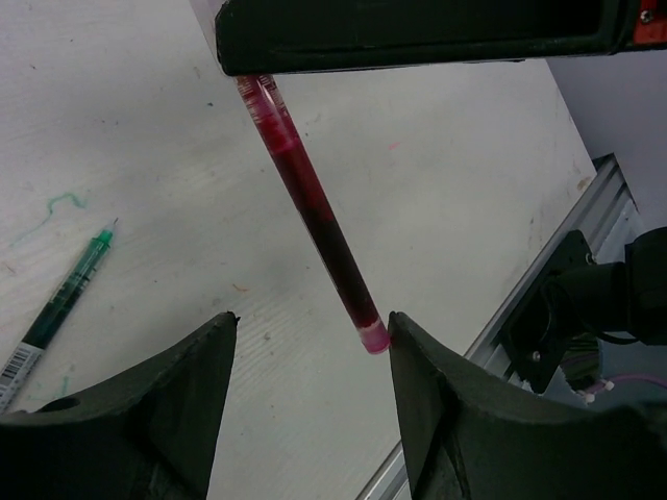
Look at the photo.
Measured from the fingertips, the thin green pen at (63, 297) is 0.118m away.
